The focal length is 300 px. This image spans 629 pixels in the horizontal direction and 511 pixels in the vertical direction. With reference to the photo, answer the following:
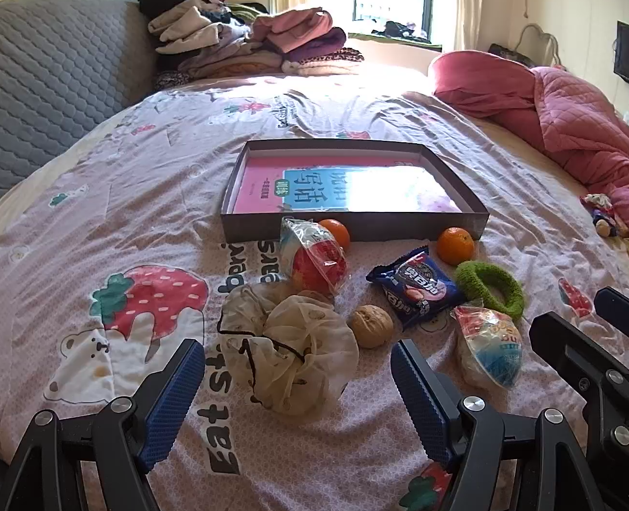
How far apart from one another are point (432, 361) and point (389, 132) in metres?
0.519

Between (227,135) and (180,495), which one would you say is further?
(227,135)

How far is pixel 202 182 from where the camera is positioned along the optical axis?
1.313ft

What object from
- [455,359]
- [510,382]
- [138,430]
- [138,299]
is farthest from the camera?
[138,299]

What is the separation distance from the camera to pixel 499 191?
1.325ft

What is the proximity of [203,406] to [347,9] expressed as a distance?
3.729 m

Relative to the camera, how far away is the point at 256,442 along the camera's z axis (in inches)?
6.38

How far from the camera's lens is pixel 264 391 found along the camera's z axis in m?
0.162

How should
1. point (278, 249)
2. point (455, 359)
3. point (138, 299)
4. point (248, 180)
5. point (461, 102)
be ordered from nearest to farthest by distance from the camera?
point (455, 359) → point (138, 299) → point (278, 249) → point (248, 180) → point (461, 102)

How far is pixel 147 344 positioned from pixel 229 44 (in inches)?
55.13

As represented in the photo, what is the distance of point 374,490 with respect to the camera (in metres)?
0.139

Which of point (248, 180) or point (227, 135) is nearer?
point (248, 180)

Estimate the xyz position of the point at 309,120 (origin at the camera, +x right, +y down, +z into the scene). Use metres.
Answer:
(-0.008, -0.296, 0.610)

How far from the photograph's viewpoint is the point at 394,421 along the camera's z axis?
0.552 ft

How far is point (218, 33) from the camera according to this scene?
102.8cm

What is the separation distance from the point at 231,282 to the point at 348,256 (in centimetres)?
11.3

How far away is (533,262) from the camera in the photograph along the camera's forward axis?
0.958ft

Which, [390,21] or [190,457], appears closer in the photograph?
[190,457]

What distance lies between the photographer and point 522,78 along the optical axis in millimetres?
679

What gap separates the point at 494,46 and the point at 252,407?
12.086 ft

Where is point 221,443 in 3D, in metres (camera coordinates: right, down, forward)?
(-0.059, 0.121, 0.158)

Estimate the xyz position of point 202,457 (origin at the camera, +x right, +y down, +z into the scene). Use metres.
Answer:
(-0.071, 0.130, 0.150)

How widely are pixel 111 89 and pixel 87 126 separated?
0.228 m
